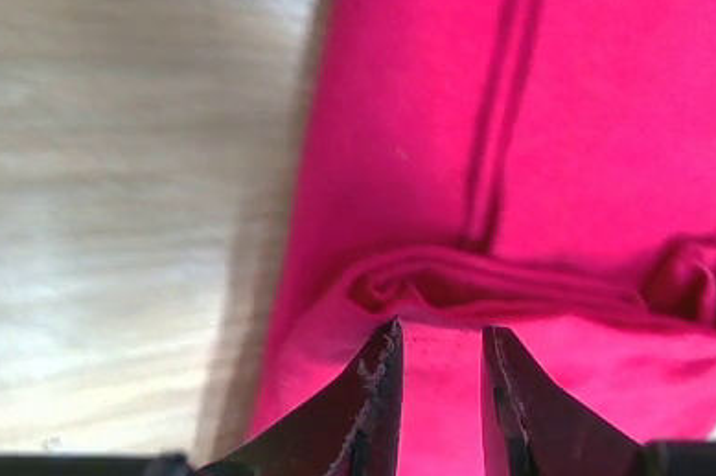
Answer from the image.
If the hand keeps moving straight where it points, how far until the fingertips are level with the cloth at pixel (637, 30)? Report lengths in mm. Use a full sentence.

Depth-wise, along the approach, the cloth at pixel (637, 30) lies in front of the fingers by 44 millimetres.

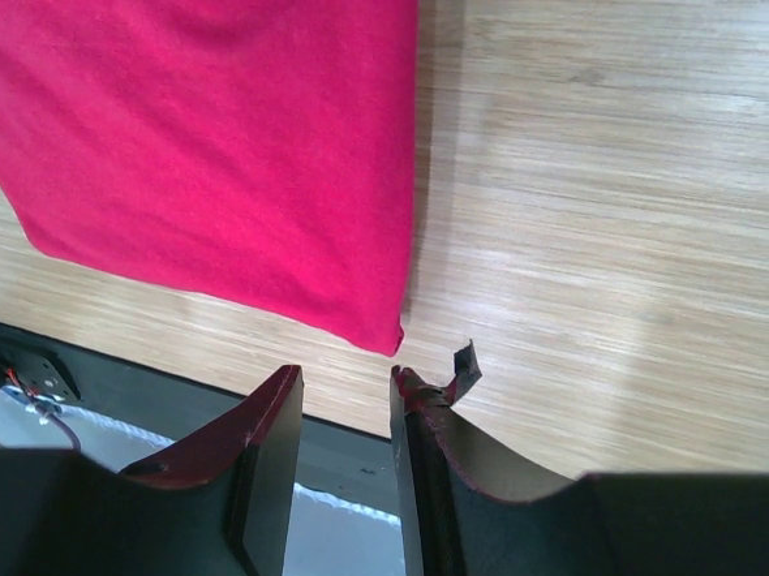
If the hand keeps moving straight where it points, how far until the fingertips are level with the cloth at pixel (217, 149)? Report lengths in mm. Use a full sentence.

Depth-wise, along the approach, the cloth at pixel (217, 149) lies in front of the fingers by 106 millimetres.

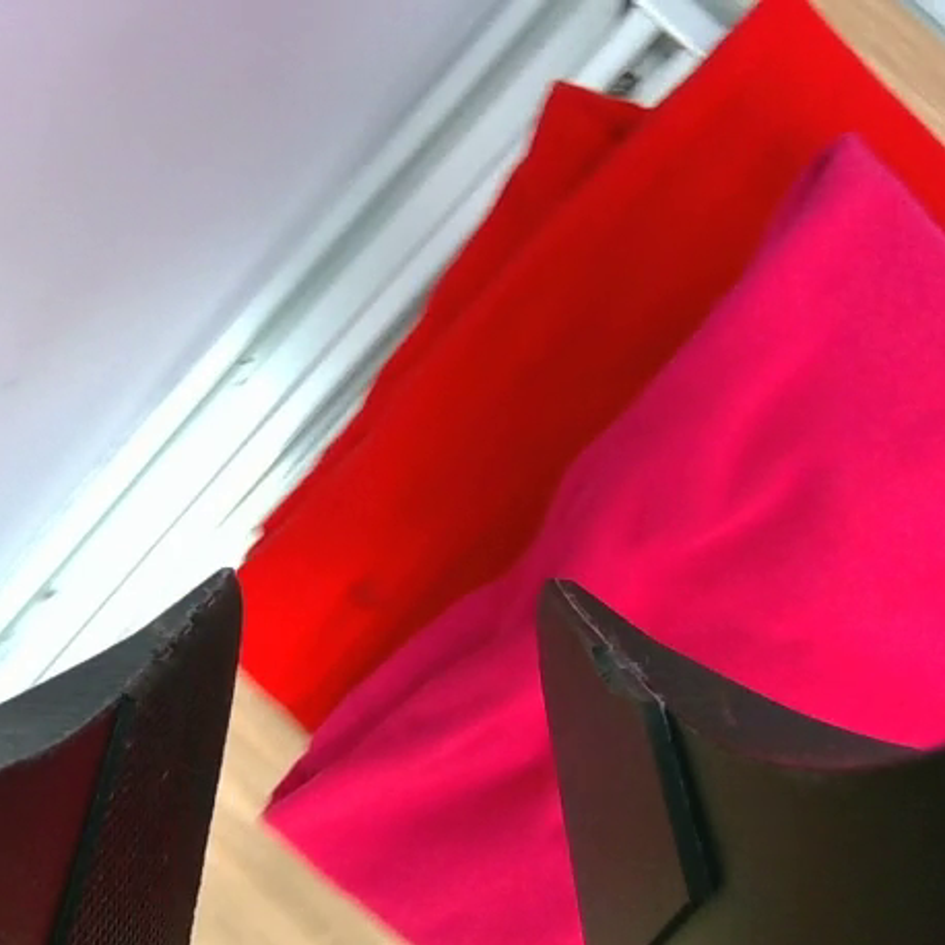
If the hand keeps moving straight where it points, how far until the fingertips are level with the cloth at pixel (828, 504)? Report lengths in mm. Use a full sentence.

Depth-wise, along the approach, the cloth at pixel (828, 504) lies in front of the fingers by 34 millimetres.

